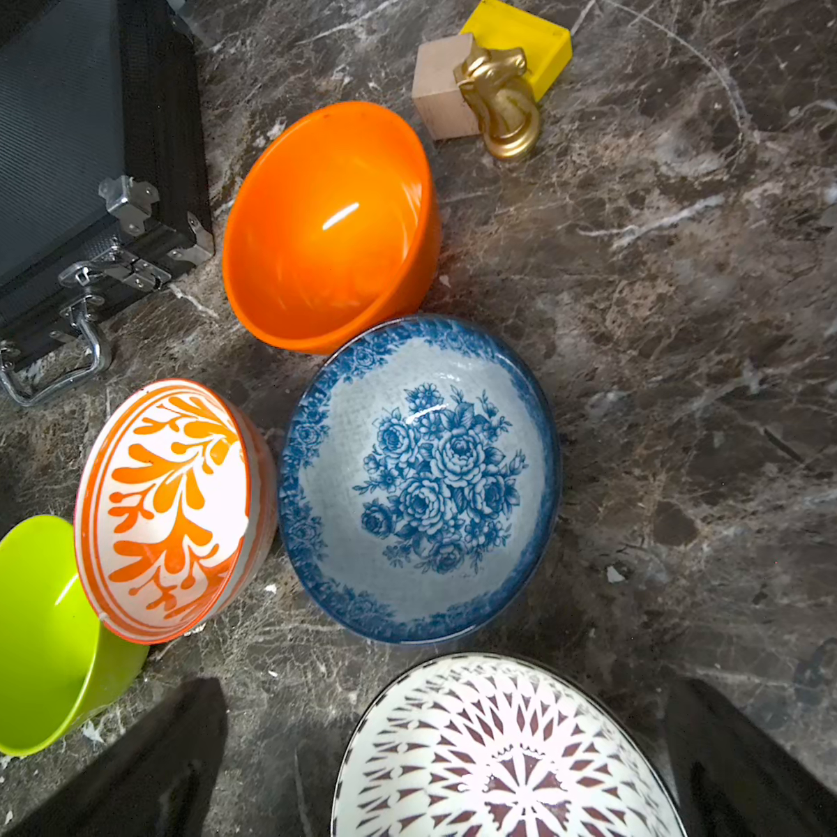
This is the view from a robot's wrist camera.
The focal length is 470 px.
Tell me how the hand must move, in its own frame, to be at the dotted bowl at pixel (499, 753). Reply in plain English.
The fingertips need to go 2.4 centimeters to the right, 10.3 centimeters down and 5.1 centimeters forward.
Exercise: find the lateral displacement from the fingertips to the blue rose bowl at pixel (421, 477). Reply in plain English.
Just about 0.9 centimeters to the left.
With 6.4 centimeters more along my pointing direction, would I still be short of the blue rose bowl at pixel (421, 477)?
Yes.
I want to know the distance between the gripper fingertips and the plain orange bowl at pixel (326, 226). Reply in plain English.
Looks like 22.5 centimeters.
remaining fingertip advance to the tan block at pixel (441, 86)? Reply in plain English.
It's 22.1 centimeters.
